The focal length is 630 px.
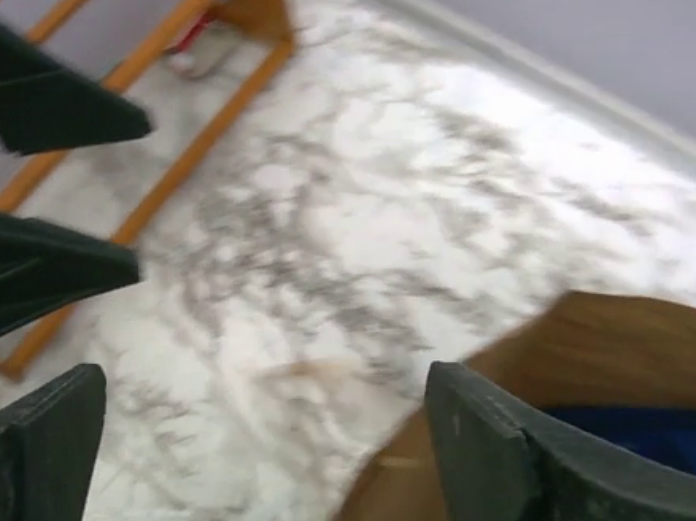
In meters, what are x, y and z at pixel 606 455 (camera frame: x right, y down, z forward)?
(0.037, 0.028, 0.092)

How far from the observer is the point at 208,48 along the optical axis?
0.750 metres

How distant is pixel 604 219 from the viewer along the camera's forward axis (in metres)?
0.591

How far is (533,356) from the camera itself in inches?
10.66

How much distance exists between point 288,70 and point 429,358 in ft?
1.278

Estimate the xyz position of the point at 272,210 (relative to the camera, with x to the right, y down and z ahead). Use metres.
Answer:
(-0.079, -0.051, 0.644)

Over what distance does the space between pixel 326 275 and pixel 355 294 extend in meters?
0.035

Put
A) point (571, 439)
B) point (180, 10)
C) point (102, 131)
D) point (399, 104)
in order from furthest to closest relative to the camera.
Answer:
1. point (399, 104)
2. point (180, 10)
3. point (102, 131)
4. point (571, 439)

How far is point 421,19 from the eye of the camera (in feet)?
2.485

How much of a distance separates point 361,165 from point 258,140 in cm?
12.4

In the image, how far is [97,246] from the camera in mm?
220

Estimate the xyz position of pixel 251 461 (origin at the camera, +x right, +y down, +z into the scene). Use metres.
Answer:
(-0.082, 0.171, 0.518)

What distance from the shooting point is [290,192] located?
0.653m

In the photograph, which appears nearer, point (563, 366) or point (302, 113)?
point (563, 366)

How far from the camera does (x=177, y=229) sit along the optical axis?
64.9 centimetres

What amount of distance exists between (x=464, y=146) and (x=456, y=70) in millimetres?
106

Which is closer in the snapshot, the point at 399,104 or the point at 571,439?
the point at 571,439

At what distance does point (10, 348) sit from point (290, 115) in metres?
0.386

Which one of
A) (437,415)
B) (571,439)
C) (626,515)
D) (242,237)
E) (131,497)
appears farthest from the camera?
(242,237)

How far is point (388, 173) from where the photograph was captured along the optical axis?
64.8 centimetres

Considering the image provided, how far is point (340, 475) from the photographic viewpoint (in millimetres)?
504

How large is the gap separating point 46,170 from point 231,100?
0.827 ft

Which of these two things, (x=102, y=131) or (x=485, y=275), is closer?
(x=102, y=131)
